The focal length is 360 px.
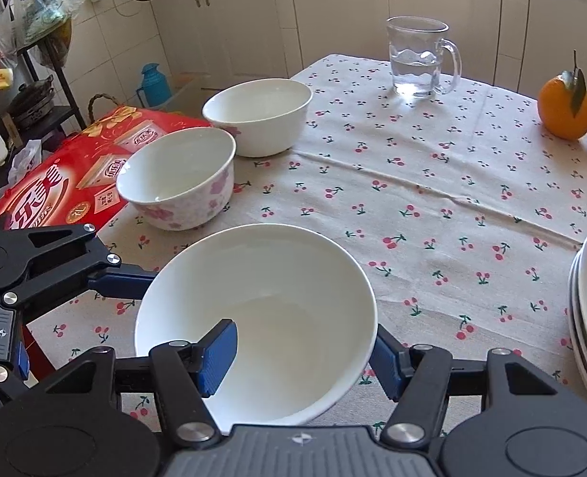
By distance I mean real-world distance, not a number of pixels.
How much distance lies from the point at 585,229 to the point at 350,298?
0.26 metres

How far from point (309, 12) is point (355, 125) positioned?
103.6 cm

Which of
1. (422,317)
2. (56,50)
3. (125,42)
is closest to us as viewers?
(422,317)

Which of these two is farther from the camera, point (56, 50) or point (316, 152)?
point (56, 50)

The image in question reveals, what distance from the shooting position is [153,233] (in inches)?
11.91

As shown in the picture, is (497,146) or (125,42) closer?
(497,146)

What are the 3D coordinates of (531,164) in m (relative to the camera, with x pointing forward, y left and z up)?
(0.307, -0.248, 0.080)

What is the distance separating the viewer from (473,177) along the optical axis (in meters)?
0.30

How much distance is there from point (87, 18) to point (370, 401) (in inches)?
70.83

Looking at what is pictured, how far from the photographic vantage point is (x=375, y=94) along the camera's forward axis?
435 mm

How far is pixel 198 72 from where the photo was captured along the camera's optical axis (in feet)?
5.41

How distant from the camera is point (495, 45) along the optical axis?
857 millimetres

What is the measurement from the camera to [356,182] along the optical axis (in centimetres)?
31.4

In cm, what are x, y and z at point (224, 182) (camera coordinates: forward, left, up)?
(27.8, 5.5, 4.4)

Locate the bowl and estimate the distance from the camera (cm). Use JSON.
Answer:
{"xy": [265, 301], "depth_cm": 17.5}

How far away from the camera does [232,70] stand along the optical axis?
153.6cm

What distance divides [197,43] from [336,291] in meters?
1.74

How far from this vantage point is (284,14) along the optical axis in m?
1.19
